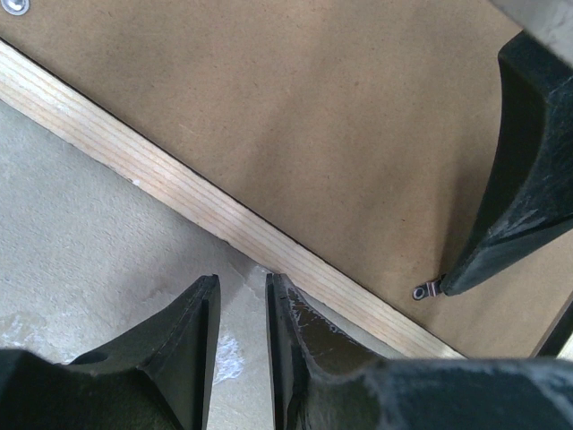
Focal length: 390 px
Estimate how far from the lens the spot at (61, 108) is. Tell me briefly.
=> 0.124 m or so.
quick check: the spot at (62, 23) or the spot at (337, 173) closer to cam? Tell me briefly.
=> the spot at (62, 23)
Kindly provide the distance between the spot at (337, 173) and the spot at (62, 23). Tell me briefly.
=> My estimate is 0.112 m.
